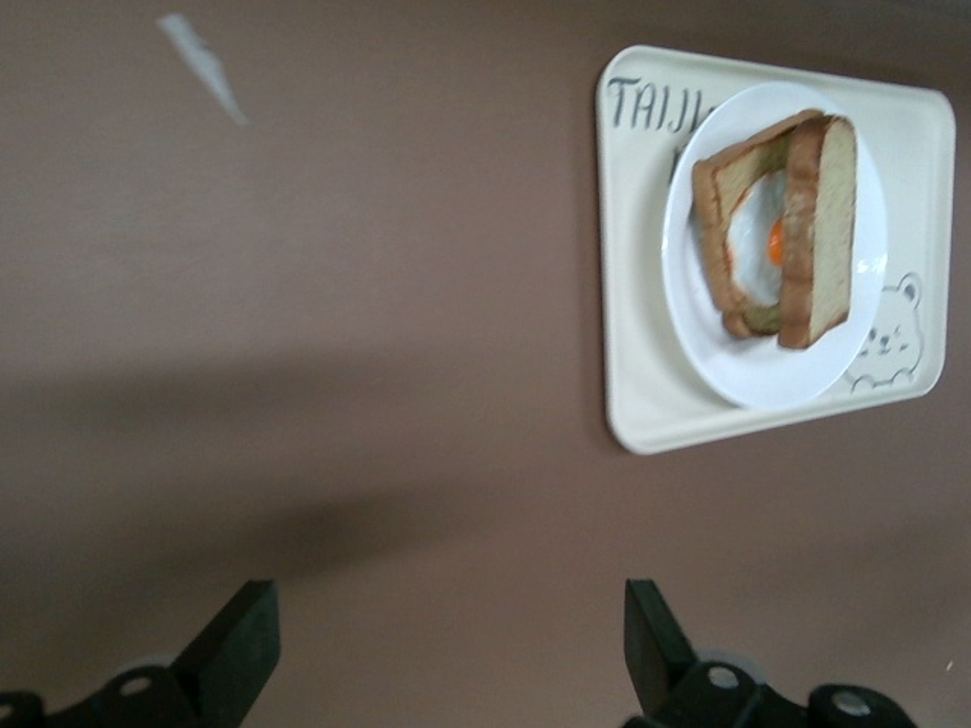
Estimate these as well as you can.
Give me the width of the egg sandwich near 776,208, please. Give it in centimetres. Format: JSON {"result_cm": 9.3}
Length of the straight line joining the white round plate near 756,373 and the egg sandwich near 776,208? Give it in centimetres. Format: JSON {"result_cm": 12.2}
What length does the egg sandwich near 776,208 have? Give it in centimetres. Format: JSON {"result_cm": 14.0}
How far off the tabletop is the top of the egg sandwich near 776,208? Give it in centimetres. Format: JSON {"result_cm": 8.3}
